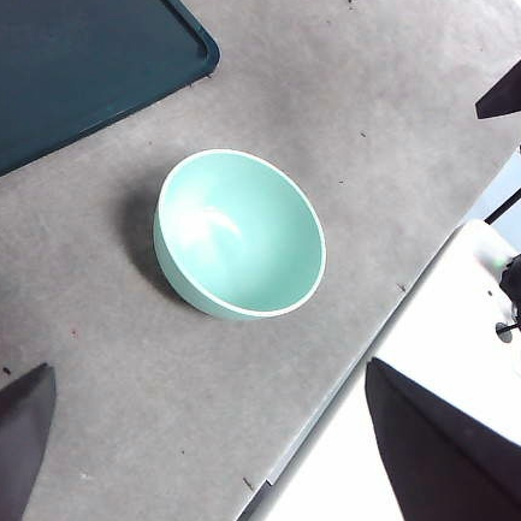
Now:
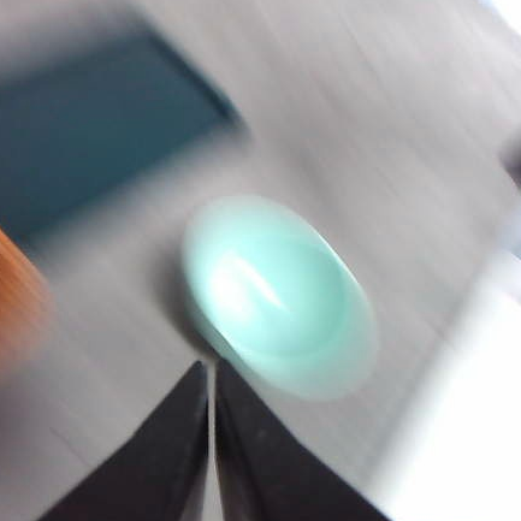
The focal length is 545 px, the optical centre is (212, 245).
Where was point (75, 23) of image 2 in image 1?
out of view
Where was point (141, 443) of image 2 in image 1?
on the gripper
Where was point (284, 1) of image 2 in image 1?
out of view
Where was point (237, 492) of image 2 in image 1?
on the gripper
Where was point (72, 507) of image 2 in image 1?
on the gripper
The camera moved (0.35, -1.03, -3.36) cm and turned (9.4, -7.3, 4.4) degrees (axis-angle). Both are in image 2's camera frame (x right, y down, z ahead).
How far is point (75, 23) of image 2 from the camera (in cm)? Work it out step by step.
In image 1: out of view, so can't triangulate
Estimated depth ≈ 59.0 cm
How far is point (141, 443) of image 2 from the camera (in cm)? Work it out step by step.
In image 1: it moves with the camera, so can't triangulate
Estimated depth ≈ 8.6 cm
